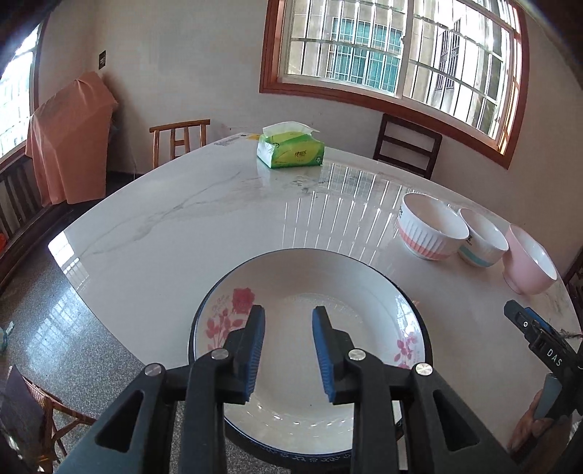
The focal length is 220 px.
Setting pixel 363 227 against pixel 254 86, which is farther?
pixel 254 86

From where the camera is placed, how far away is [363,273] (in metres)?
0.198

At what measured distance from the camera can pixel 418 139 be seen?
0.914m

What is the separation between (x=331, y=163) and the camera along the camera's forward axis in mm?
528

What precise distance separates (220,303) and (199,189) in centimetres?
27.6

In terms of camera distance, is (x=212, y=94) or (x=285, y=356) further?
(x=212, y=94)

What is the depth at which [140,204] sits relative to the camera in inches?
12.73

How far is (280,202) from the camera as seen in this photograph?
1.163 ft

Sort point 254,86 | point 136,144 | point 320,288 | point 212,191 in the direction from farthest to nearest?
point 136,144, point 254,86, point 212,191, point 320,288

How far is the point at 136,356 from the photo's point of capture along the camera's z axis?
0.148 meters

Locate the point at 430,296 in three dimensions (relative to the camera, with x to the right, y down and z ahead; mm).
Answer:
(175, 54, 230)

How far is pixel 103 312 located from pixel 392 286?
291 mm

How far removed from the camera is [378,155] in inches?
40.52

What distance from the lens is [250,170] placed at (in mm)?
449

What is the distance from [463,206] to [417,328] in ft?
1.765

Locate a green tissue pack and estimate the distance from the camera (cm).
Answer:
(289, 149), 43.9 cm

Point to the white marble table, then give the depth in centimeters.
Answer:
[182,218], 30.0 centimeters

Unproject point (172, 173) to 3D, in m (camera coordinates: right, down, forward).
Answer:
(-0.251, -0.171, 0.423)

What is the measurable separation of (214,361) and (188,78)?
1671mm
